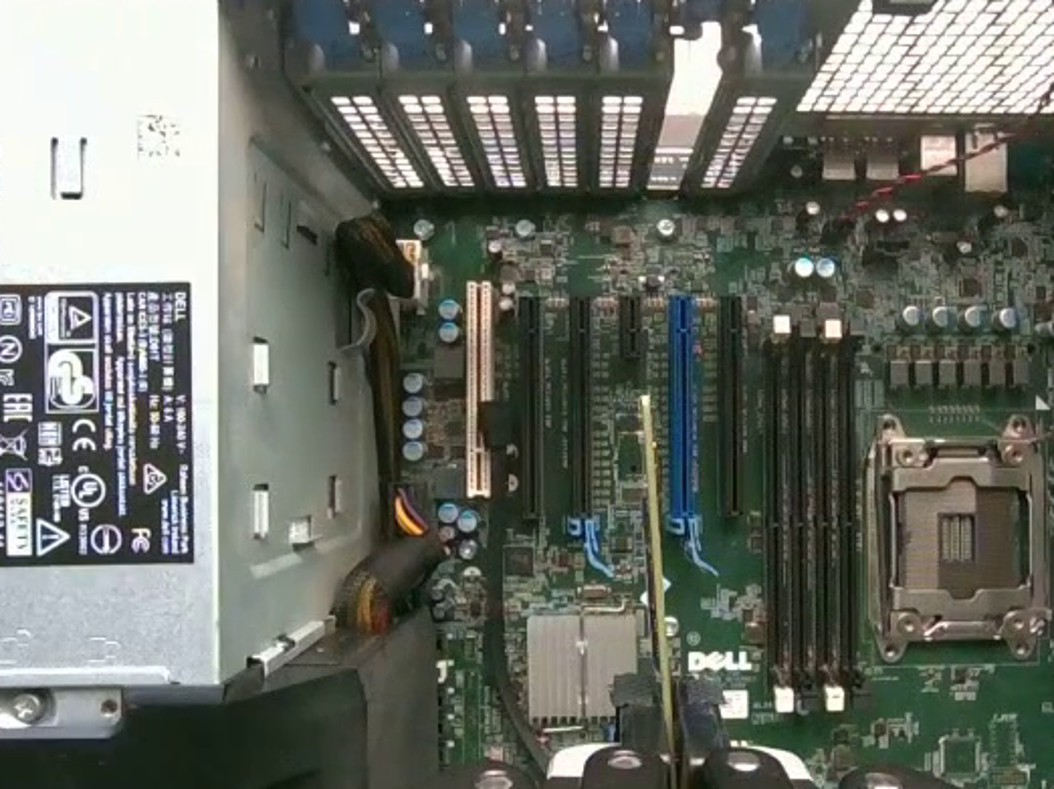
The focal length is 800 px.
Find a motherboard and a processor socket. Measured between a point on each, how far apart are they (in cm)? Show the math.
Motherboard: pixel (895, 568), depth: about 32.8 cm
Processor socket: pixel (954, 507), depth: about 33.0 cm
Offset across the image: about 3.6 cm
Depth offset = 33.0 - 32.8 = 0.2 cm
Total distance = sqrt(offset across the image^2 + depth offset^2) = sqrt(3.6^2 + 0.2^2) = 3.6 cm
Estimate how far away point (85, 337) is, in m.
0.180
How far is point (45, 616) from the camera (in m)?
0.179
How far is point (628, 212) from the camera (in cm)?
33.2
